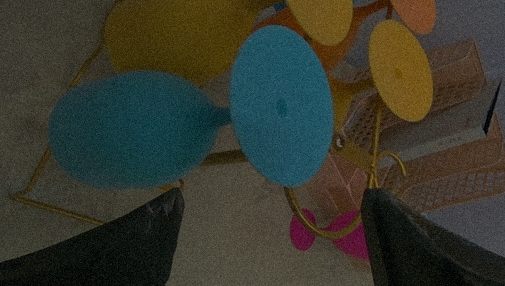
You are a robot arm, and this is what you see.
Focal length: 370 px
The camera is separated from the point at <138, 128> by 0.214 metres.
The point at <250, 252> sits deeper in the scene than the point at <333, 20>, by 0.379 metres.
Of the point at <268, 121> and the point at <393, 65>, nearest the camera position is the point at <268, 121>.
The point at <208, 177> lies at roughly 0.554 metres from the camera.
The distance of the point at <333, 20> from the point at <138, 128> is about 0.127 metres.
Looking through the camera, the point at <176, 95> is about 0.221 metres away.
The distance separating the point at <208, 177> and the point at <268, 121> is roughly 0.399 metres.
